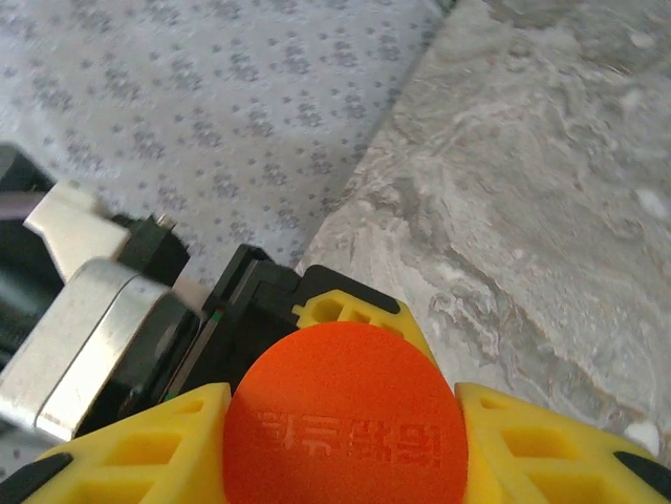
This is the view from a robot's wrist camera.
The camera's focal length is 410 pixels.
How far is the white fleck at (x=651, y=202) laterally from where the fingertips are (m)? right by 0.257 m
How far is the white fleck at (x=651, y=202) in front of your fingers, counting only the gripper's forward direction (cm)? 24.7 cm
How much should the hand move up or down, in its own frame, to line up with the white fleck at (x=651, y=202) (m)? down by 0.032 m
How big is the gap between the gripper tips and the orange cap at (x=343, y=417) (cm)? 1.4 cm
